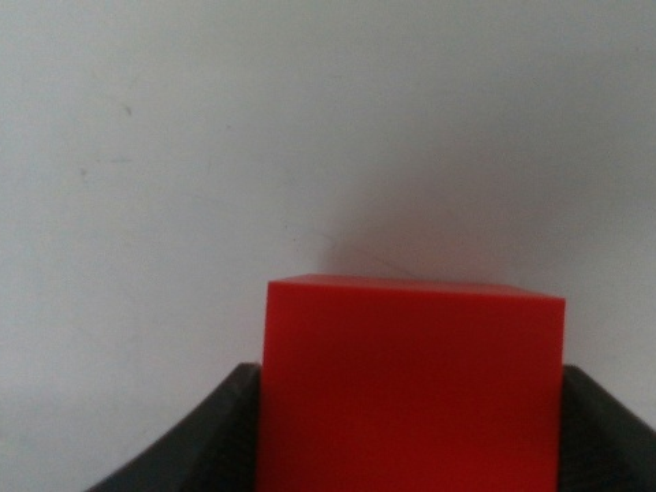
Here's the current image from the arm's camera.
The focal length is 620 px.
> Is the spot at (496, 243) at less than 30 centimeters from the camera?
yes
